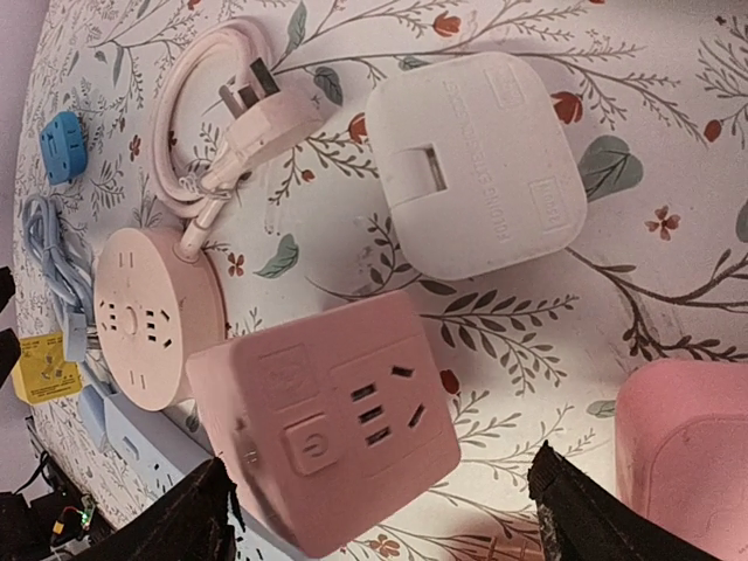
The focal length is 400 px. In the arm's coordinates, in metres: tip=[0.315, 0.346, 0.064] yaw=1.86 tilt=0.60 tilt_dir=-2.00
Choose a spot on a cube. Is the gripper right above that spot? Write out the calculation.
Cube: at (340, 438)
Where the gripper would land: (403, 458)
Error right in the image ≈ -0.011 m
Error up in the image ≈ 0.011 m
Image right, in the arm's axes = (cos(yaw), sin(yaw)) = (cos(1.86), sin(1.86)) = (-0.285, 0.958)
Image up, in the arm's axes = (-sin(yaw), cos(yaw)) = (-0.958, -0.285)
Move = error right × image right + error up × image up = -0.011 × (-0.285, 0.958) + 0.011 × (-0.958, -0.285) = (-0.007, -0.014) m
Target = tip + move = (0.315, 0.346) + (-0.007, -0.014) = (0.308, 0.332) m
Distance to move = √((-0.007)² + (-0.014)²) = 0.016 m
Lined up (within 0.02 m)? 0.016 < 0.02, so yes
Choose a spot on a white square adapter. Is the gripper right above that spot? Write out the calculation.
White square adapter: at (473, 164)
Where the gripper would land: (403, 458)
Error right in the image ≈ 0.017 m
Error up in the image ≈ 0.083 m
Image right, in the arm's axes = (cos(yaw), sin(yaw)) = (cos(1.86), sin(1.86)) = (-0.285, 0.958)
Image up, in the arm's axes = (-sin(yaw), cos(yaw)) = (-0.958, -0.285)
Move = error right × image right + error up × image up = 0.017 × (-0.285, 0.958) + 0.083 × (-0.958, -0.285) = (-0.084, -0.007) m
Target = tip + move = (0.315, 0.346) + (-0.084, -0.007) = (0.231, 0.339) m
Distance to move = √((-0.084)² + (-0.007)²) = 0.084 m
Lined up (within 0.02 m)? 0.084 ≥ 0.02, so no
